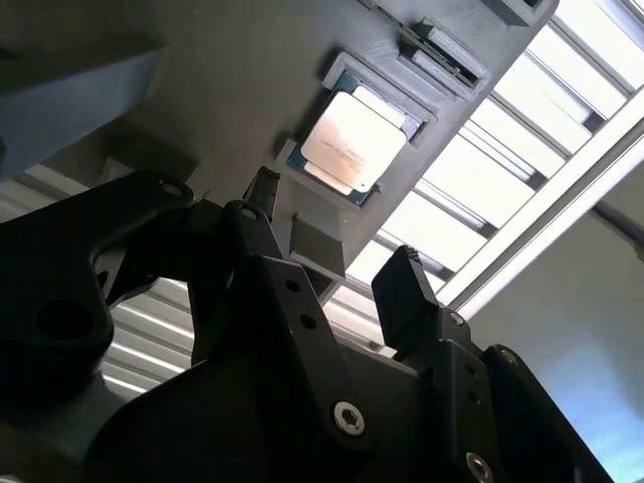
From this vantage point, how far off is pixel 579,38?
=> The depth is 19.3 centimeters.
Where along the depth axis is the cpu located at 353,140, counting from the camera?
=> Looks like 19.5 centimeters.
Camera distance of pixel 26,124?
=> Estimated at 9.6 centimeters.
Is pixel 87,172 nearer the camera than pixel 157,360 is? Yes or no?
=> yes
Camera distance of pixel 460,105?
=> Its depth is about 20.1 centimeters.
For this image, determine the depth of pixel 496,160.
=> Roughly 22.5 centimeters from the viewpoint.
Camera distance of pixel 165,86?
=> Somewhere near 19.4 centimeters.
